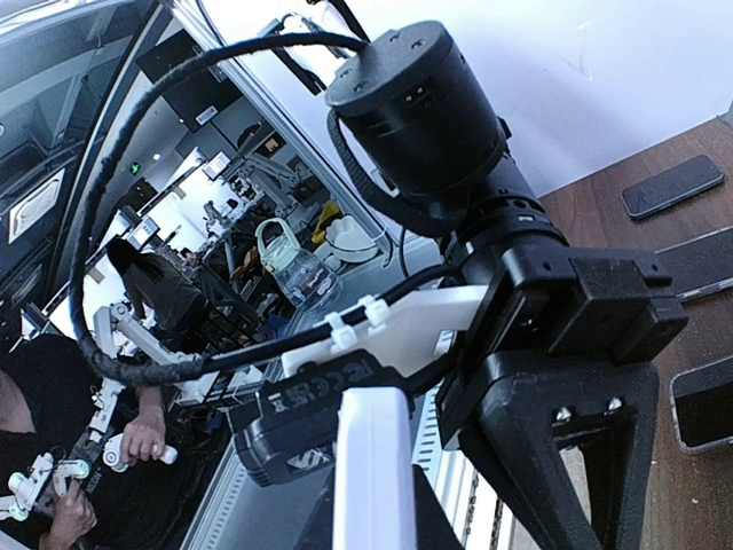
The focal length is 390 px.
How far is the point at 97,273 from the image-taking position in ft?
9.220

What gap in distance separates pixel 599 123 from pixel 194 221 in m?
3.789

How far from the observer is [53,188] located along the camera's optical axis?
11.225 feet

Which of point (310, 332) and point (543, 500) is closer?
point (543, 500)

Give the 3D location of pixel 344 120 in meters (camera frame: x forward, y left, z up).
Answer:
(0.141, 0.011, 0.058)

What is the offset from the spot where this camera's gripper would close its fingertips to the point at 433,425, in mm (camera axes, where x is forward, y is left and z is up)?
(327, -69, -121)

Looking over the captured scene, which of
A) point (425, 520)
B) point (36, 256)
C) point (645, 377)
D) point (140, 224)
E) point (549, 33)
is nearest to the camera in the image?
point (425, 520)

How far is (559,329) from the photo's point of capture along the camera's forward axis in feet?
0.345

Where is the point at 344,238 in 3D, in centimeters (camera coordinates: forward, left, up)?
(87.0, 6.3, 7.5)

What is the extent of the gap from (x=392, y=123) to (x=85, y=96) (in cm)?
451.4

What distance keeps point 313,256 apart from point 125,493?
736 millimetres

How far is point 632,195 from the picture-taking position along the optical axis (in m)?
0.444

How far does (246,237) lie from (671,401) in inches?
155.22

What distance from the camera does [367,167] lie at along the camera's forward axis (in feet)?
2.356

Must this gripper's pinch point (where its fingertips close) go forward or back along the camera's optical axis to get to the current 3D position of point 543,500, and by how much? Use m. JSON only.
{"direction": "back", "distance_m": 0.024}

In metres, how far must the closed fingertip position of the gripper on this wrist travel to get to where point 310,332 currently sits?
0.046

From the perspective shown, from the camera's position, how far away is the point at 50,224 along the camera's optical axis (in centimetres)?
385.6

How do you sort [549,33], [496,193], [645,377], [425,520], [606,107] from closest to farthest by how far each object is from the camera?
[425,520], [645,377], [496,193], [549,33], [606,107]

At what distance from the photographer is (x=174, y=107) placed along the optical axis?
0.720 m

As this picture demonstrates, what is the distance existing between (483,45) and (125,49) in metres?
4.109

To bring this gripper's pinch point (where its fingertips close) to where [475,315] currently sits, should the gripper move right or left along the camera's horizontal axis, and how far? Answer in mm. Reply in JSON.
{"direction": "right", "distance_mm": 33}

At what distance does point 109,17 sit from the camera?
2.405 metres

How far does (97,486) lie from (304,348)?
0.946 meters

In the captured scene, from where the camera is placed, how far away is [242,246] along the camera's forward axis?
3.762 m

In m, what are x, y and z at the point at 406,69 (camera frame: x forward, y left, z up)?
(0.118, -0.011, 0.068)

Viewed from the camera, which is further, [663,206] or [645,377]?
[663,206]

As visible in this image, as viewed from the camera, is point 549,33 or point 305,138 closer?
point 549,33
